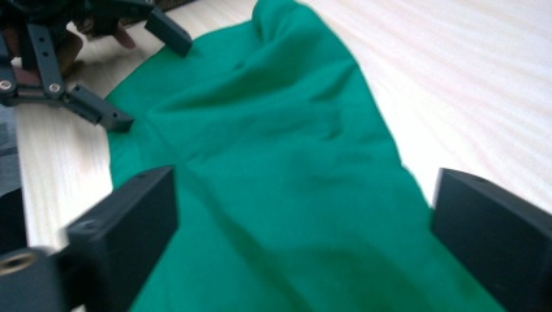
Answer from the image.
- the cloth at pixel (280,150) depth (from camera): 17.6 centimetres
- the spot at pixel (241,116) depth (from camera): 18.4 centimetres
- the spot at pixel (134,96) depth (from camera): 22.7 centimetres
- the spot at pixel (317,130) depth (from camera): 18.0 centimetres
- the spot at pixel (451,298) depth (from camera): 11.3 centimetres
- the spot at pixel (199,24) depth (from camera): 29.5 centimetres
